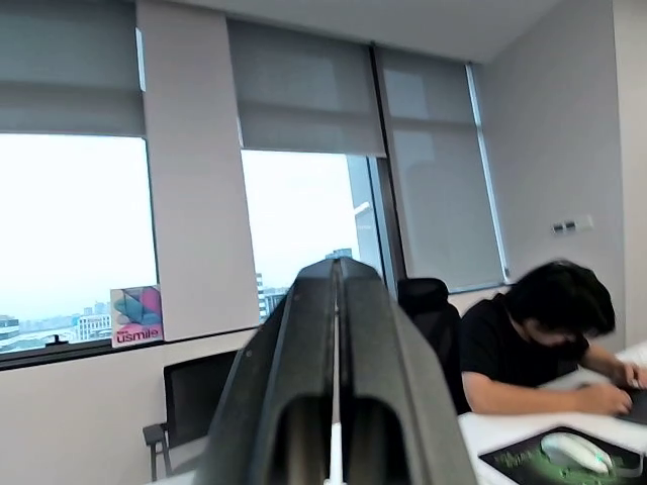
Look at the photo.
Q1. is point column 423, row 343 further away than 3.4 inches from cam
A1. no

Q2. is point column 466, row 374 further away than 80 inches from cam
A2. no

Q3. is point column 483, row 350 further away than 60 inches from cam
A3. no

Q4. is point column 150, row 229 further away than 90 inches from cam
A4. no

Q5. is point column 252, row 350 further away than 3.7 inches from cam
A5. no

Q6. is point column 617, row 393 further away than 68 inches from cam
A6. no

Q7. Camera-to-point column 41, row 358 range in inches?
A7. 56.4 inches.

